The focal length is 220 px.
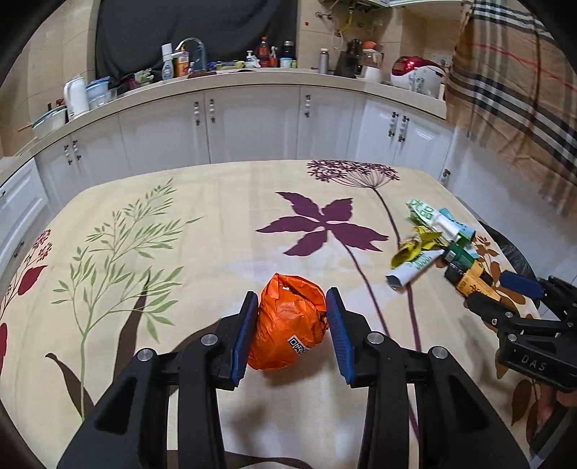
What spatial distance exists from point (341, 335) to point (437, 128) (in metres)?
0.830

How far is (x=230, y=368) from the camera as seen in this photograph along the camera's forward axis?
2.56 inches

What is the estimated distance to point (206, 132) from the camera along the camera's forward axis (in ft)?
2.891

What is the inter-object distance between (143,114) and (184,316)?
3.387 ft

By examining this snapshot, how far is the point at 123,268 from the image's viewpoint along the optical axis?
0.175 metres

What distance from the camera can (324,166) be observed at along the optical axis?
352 millimetres

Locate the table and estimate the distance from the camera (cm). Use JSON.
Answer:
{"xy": [180, 235], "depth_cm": 21.6}

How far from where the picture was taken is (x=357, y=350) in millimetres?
72

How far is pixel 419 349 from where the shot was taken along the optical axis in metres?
0.135

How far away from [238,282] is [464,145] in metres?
0.755

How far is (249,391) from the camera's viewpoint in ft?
0.372

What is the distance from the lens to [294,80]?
796mm

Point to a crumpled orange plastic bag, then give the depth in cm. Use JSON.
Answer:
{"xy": [289, 325], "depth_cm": 10.3}

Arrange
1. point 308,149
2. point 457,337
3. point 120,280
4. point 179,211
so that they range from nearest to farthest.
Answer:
1. point 457,337
2. point 120,280
3. point 179,211
4. point 308,149

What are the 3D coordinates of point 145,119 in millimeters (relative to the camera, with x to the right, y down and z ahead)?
(-664, -560, 729)

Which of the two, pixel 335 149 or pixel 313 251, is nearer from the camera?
pixel 313 251

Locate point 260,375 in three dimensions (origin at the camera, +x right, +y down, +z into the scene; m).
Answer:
(-0.020, 0.086, 0.123)

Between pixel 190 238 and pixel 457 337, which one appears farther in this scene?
pixel 190 238

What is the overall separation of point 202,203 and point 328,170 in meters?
0.201
